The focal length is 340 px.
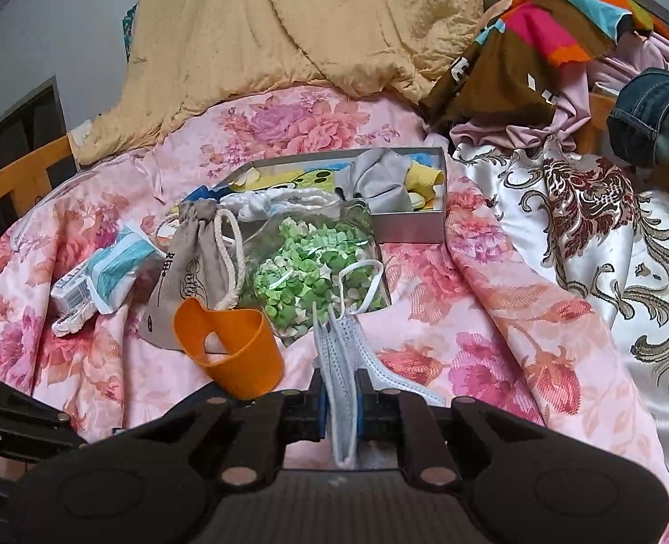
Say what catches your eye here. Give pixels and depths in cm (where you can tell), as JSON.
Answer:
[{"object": "pale blue face mask", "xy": [340, 344], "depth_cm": 15.0}, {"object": "grey drawstring pouch", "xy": [193, 271], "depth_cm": 28.3}, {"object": "grey metal box", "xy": [408, 225], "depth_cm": 32.7}, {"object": "orange cup", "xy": [230, 349]}, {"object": "blue-white tissue pack", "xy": [107, 271], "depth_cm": 26.5}]

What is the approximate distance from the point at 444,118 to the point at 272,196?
1.404 ft

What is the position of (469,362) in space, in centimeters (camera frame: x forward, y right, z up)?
(21.5, 9.3, -6.2)

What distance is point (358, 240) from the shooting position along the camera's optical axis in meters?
0.298

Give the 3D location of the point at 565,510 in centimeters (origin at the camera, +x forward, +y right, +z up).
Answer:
(3.4, 3.7, -3.7)

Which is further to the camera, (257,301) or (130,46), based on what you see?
(130,46)

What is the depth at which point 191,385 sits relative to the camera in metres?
0.242

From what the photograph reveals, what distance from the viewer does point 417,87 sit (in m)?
0.636

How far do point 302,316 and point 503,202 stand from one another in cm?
29.3

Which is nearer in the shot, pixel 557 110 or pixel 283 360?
pixel 283 360

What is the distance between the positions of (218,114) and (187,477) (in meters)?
0.831

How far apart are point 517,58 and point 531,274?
0.399 m

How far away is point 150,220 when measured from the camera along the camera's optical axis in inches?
18.47

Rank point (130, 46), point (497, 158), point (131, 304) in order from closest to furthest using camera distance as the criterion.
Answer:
point (131, 304), point (497, 158), point (130, 46)

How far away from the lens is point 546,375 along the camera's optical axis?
160 mm

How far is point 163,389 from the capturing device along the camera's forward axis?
0.787 feet

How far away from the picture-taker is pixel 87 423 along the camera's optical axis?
174 millimetres

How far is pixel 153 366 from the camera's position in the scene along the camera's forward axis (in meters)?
0.263
